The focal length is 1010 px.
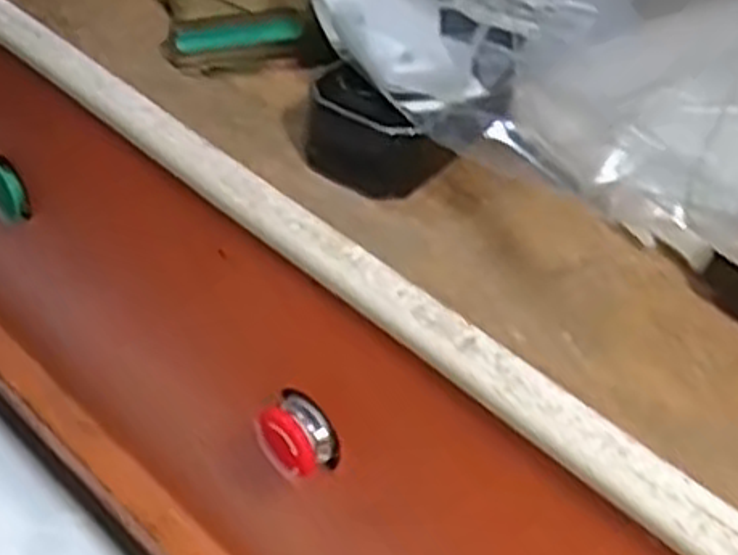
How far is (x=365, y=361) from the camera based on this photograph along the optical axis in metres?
0.45

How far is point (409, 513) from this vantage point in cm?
45.3

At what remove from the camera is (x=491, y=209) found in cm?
45.3

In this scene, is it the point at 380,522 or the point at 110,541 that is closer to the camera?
the point at 380,522

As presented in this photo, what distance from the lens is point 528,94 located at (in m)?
0.47

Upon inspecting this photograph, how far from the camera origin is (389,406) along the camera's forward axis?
444 millimetres

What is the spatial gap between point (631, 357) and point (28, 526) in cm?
48.6

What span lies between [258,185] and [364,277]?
6.6cm

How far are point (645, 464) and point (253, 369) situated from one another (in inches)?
8.81

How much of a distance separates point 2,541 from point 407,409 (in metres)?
0.40

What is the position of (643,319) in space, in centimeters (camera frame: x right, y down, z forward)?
(10.7, 1.7, 41.1)

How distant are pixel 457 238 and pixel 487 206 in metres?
0.03

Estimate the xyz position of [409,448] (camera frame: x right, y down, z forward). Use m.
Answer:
(0.017, 0.074, 0.442)

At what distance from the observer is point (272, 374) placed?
1.617 feet

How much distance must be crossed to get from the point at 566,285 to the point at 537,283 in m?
0.01

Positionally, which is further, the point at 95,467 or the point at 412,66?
the point at 95,467

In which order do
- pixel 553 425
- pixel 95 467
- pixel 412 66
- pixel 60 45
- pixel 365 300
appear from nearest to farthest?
pixel 553 425 < pixel 365 300 < pixel 412 66 < pixel 60 45 < pixel 95 467

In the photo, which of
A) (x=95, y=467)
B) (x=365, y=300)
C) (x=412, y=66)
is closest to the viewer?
(x=365, y=300)

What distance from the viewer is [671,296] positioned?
42.5cm

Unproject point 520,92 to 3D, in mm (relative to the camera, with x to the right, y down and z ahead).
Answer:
(67, -83, 472)

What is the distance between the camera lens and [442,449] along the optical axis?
42.5 cm

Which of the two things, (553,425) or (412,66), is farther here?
(412,66)

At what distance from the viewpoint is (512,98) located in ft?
1.54
